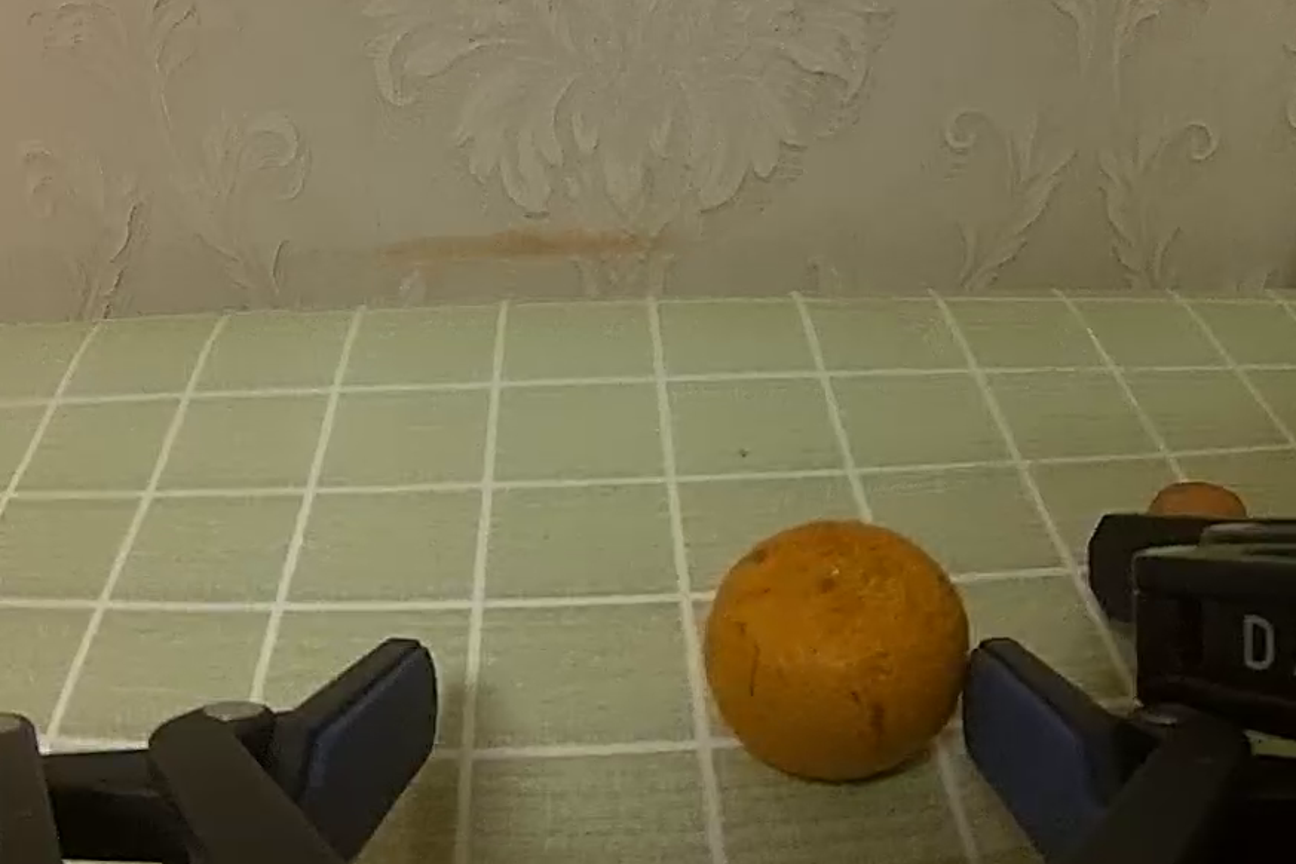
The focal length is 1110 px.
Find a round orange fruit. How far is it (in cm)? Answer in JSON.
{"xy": [833, 633], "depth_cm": 14.5}
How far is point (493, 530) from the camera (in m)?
0.210
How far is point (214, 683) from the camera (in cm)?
17.2
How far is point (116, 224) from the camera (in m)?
0.288
